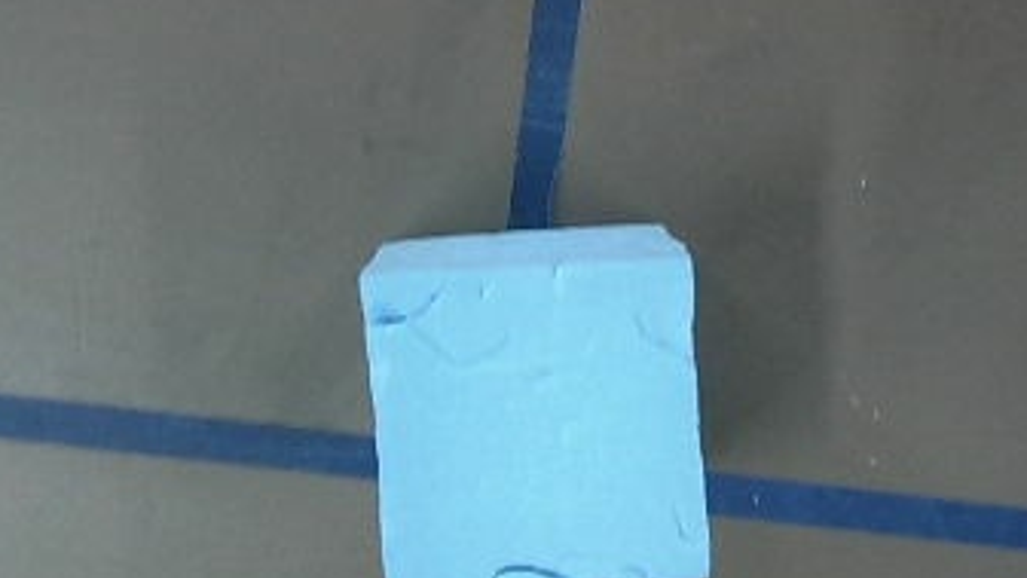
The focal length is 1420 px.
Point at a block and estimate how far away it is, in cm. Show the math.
Location: (530, 350)
Edges: (378, 424), (696, 404)
Size in pixels = sqrt((696 - 378)**2 + (424 - 404)**2) = 319 px
True size ~ 5.6 cm
Distance from the camera = focal length * true size / size in pixels = 1420 * 5.6 / 319 = 24.9 cm
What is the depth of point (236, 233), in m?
0.303
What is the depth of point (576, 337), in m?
0.250
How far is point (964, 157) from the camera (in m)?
0.309
